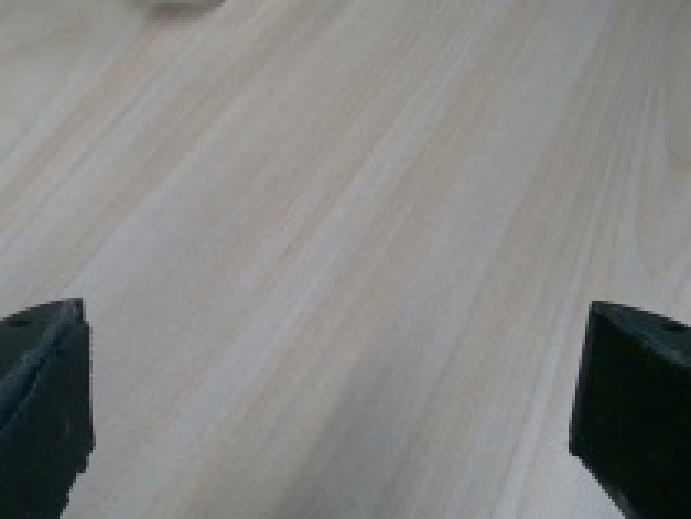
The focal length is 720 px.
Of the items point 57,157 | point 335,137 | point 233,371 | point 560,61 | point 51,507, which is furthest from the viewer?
point 560,61

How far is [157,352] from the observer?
0.498 ft

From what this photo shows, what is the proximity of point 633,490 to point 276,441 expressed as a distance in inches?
3.01

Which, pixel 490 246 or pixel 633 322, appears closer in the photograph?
pixel 633 322

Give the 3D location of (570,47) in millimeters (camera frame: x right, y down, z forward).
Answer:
(70, -67, 240)

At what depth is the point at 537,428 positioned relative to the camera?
0.162 metres

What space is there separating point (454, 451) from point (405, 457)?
0.037 feet

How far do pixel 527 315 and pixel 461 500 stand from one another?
5.1 cm

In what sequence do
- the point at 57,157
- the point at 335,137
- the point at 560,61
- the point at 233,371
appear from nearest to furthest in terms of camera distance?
the point at 233,371
the point at 57,157
the point at 335,137
the point at 560,61

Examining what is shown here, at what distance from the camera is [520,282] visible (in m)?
0.184

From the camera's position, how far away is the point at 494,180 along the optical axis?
0.660 ft

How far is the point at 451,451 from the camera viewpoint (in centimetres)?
15.5

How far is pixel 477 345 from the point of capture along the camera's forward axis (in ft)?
0.560

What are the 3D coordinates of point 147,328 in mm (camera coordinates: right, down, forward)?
(-44, 15, 154)

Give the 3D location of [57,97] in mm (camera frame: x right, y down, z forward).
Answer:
(-76, -43, 185)

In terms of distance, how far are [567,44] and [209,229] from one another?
13.7 cm

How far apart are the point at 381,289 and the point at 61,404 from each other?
0.328ft

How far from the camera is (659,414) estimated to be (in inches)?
3.33

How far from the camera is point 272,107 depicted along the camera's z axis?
19.9 cm

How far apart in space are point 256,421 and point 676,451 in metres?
0.087

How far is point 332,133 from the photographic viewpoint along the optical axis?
19.8 centimetres

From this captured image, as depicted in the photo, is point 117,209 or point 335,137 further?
point 335,137

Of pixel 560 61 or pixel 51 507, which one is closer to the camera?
pixel 51 507
